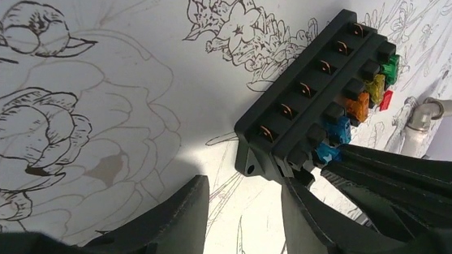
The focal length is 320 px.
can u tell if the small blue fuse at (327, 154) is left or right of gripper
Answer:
right
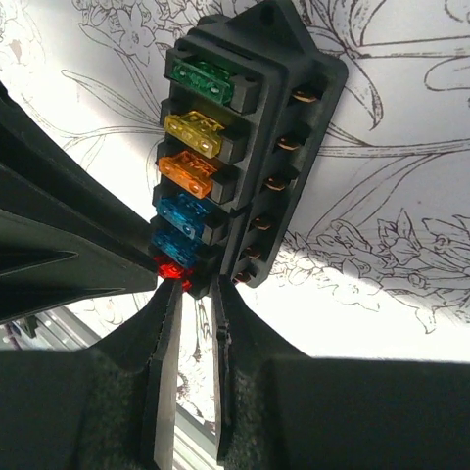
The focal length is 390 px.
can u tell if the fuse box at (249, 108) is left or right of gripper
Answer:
right
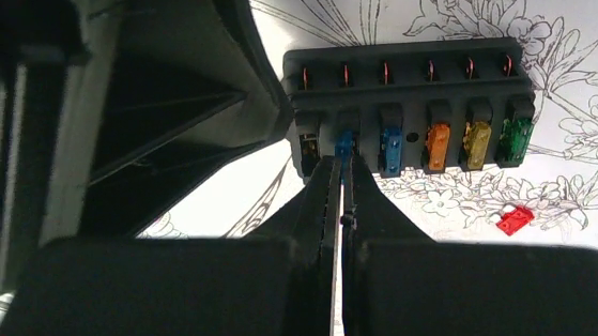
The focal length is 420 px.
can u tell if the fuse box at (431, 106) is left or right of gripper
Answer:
right
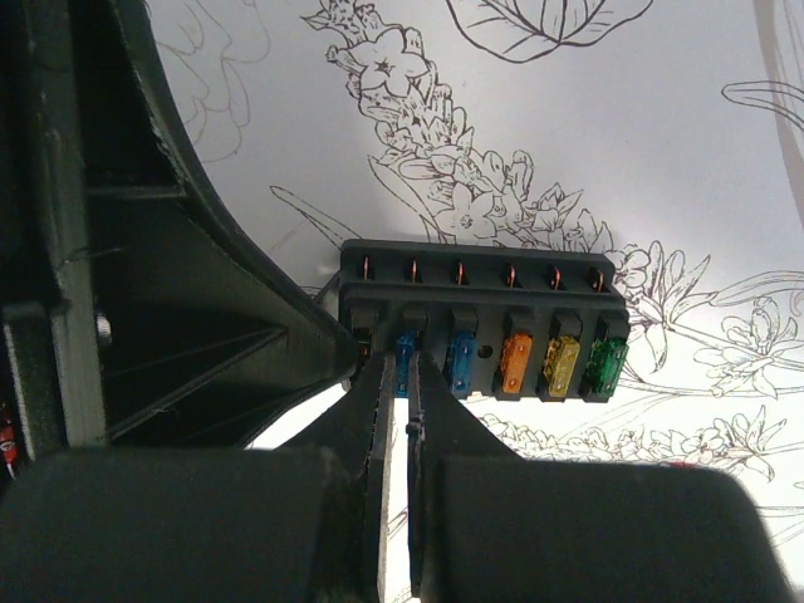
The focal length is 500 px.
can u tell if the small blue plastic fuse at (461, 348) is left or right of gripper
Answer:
right
